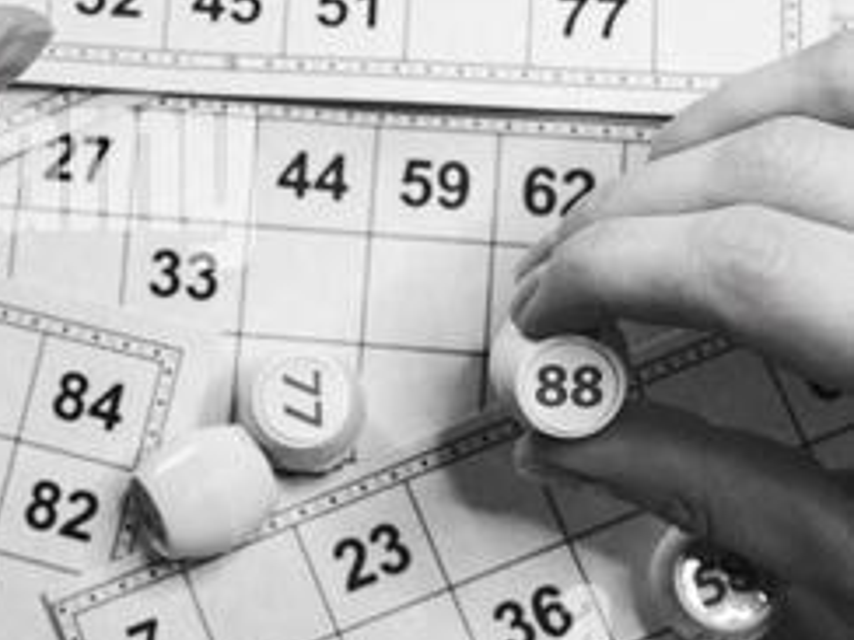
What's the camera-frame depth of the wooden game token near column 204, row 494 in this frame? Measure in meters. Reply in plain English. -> Measured from the camera, the wooden game token near column 204, row 494 is 0.471 meters away.
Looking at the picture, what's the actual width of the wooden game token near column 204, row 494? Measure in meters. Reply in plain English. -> Edge to edge, the wooden game token near column 204, row 494 spans 0.021 meters.
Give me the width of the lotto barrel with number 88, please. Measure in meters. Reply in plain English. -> The lotto barrel with number 88 measures 0.017 meters across.
